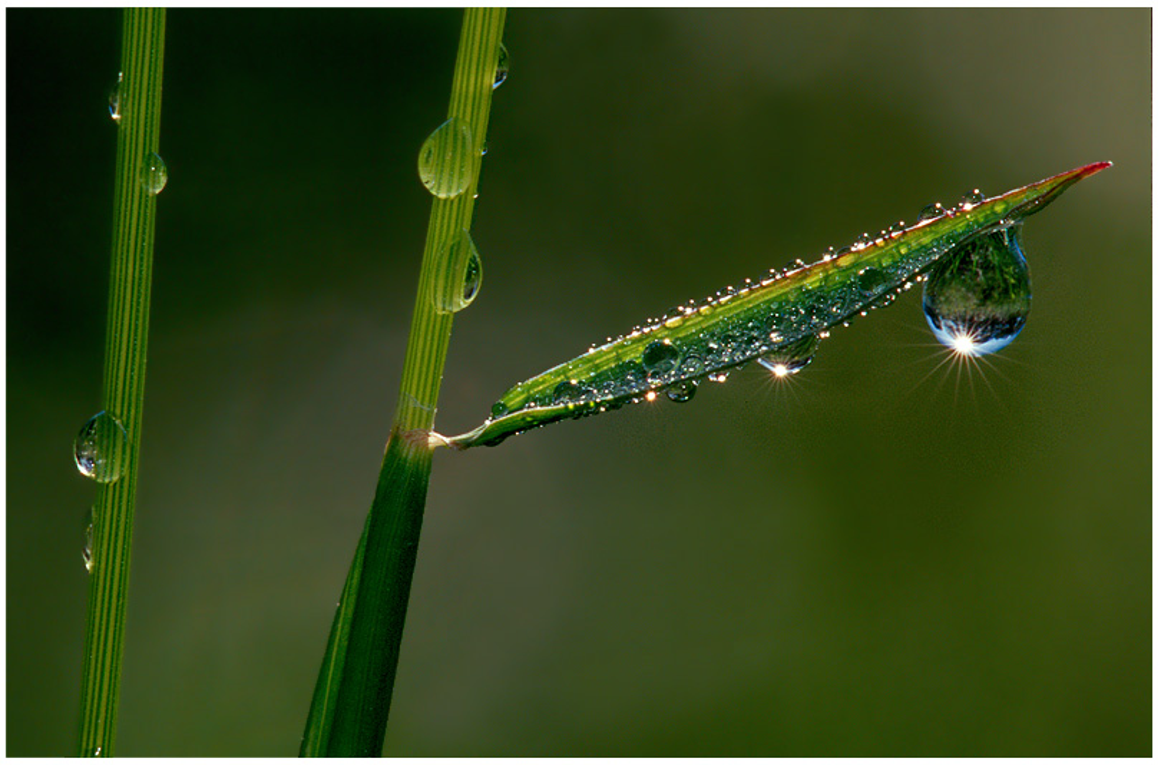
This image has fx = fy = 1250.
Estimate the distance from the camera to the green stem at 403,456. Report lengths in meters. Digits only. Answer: 0.036
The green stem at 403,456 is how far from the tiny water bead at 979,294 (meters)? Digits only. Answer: 0.019
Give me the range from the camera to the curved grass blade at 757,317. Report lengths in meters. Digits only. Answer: 0.037
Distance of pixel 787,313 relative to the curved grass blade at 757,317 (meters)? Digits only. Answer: 0.001
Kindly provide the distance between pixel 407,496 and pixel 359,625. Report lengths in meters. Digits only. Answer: 0.004
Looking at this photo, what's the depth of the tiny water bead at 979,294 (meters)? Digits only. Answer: 0.041
